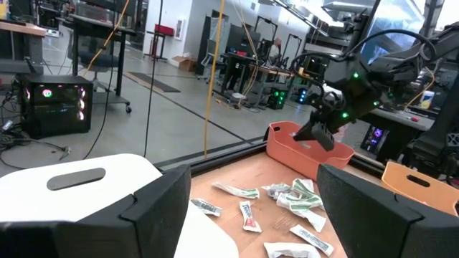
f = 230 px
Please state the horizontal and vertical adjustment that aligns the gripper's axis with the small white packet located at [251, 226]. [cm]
Right by 1.8 cm, down by 18.7 cm
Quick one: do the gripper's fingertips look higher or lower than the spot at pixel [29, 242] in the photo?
Higher
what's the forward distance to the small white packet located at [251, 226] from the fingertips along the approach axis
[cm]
About 17.1 cm
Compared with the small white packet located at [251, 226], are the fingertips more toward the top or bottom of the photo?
Top
